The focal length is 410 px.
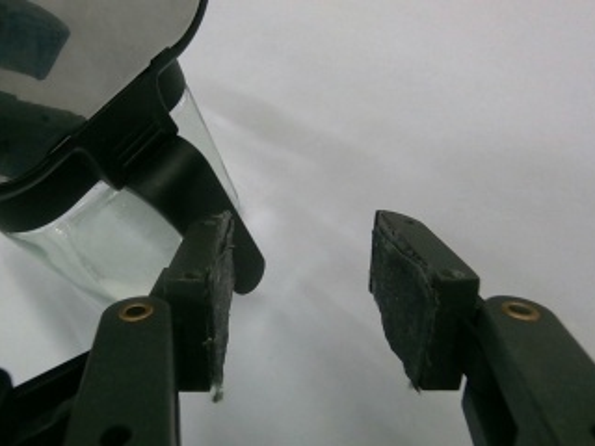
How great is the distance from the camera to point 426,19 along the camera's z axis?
9.11 inches

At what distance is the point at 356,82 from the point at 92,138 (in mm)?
158

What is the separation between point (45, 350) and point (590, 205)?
0.215 metres

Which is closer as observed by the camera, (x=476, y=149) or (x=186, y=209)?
(x=186, y=209)

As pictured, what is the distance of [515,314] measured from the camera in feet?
0.230

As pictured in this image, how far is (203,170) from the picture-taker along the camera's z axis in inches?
3.88

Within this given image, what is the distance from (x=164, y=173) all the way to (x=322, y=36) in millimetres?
183

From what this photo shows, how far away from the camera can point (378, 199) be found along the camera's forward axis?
0.169 metres

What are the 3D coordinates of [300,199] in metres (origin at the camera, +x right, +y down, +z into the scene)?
(0.001, -0.010, 0.176)

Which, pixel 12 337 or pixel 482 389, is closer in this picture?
pixel 482 389

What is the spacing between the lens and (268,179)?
0.185 metres

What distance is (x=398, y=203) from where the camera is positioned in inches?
6.56

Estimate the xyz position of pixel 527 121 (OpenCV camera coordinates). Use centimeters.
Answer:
(9.8, -4.3, 17.9)

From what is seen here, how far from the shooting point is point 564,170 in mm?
163

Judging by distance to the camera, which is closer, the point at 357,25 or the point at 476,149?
the point at 476,149

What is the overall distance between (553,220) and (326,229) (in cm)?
8.2

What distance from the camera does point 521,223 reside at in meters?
0.153
